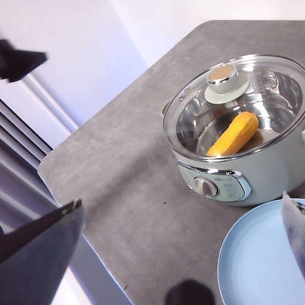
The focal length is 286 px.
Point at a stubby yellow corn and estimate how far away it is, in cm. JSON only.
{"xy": [232, 133], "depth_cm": 48.2}
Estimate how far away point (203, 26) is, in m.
1.033
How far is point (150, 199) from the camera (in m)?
0.576
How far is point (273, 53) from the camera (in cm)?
73.5
